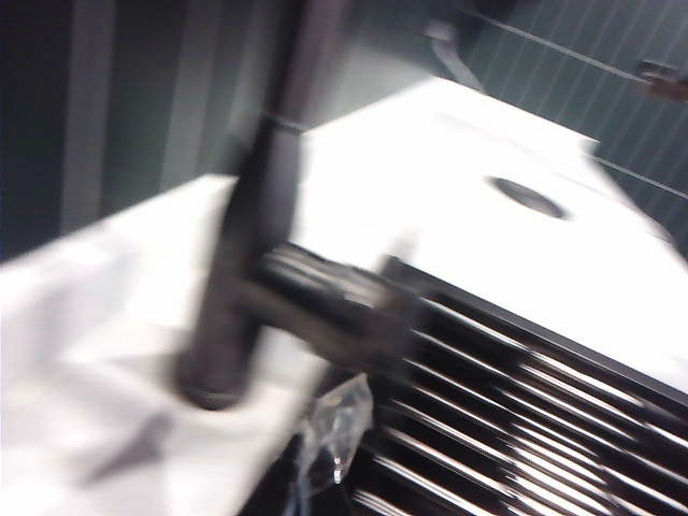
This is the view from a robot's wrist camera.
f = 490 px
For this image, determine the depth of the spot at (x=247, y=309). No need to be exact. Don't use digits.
twenty-one centimetres
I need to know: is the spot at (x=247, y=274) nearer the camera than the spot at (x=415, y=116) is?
yes
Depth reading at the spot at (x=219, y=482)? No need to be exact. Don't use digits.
twenty-one centimetres
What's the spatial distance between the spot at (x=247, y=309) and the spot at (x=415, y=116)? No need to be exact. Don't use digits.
one hundred centimetres
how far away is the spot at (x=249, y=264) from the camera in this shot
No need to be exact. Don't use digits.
twenty centimetres
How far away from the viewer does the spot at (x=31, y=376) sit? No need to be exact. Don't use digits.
twenty-one centimetres
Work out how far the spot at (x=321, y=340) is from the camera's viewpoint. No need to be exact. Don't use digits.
twenty centimetres
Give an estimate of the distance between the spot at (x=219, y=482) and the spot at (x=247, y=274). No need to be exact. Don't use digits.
nine centimetres
